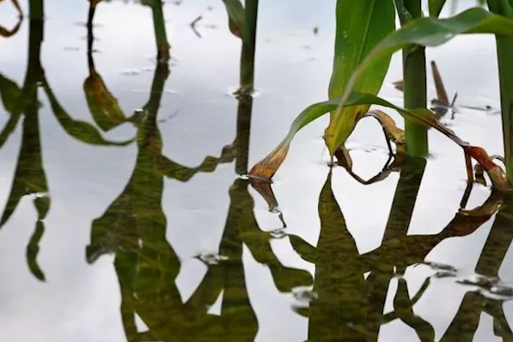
Between the drooping leaf @ (509, 30) and the curled dried leaf @ (407, 114), the lens is nearest to the drooping leaf.
The physical width of the curled dried leaf @ (407, 114) comes out to 27 mm.
Measured point to point, the drooping leaf @ (509, 30) and the curled dried leaf @ (407, 114) are 196 mm apart.
